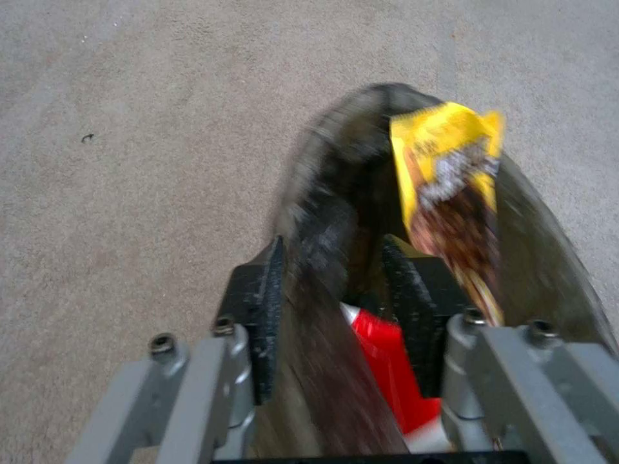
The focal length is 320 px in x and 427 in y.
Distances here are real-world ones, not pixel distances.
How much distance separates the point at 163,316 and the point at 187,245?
0.086 m

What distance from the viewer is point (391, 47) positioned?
76.9 cm

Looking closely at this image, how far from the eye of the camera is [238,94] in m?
0.617

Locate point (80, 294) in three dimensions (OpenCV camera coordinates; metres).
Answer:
(-0.311, 0.062, 0.425)

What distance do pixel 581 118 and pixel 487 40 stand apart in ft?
0.908

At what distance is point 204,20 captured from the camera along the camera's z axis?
0.685 meters

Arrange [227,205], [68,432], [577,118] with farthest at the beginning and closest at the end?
[577,118], [227,205], [68,432]

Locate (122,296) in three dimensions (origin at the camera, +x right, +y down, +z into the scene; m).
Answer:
(-0.257, 0.065, 0.431)

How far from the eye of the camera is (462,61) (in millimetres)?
794

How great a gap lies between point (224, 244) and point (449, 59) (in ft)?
2.195

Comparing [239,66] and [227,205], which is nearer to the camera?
[227,205]

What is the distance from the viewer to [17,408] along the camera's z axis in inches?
14.38

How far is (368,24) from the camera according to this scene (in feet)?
2.585

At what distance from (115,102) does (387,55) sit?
1.927ft

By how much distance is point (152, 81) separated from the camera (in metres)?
0.593

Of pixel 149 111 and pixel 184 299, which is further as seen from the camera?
pixel 149 111

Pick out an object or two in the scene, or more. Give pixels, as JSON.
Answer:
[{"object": "red packet", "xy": [387, 361]}, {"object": "yellow wrapper", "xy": [452, 187]}]

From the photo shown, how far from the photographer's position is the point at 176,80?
0.603 metres
